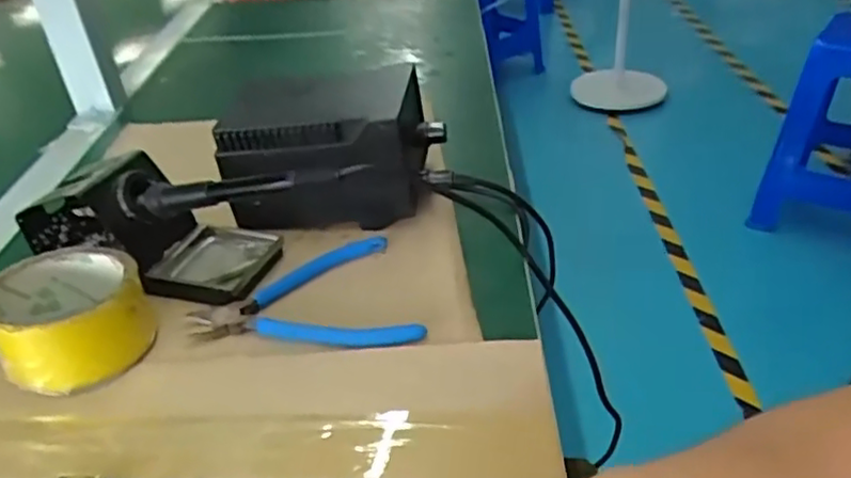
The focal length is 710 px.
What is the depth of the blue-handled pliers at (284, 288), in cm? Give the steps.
Edges: (191, 333), (387, 248)
True span parallel to the image plane ≈ 14.2 cm
Apparent span = √((387 - 191)² + (333 - 248)²) = 214 px
Depth = focal length · true span / apparent span = 710 · 14.2 / 214 = 47.1 cm
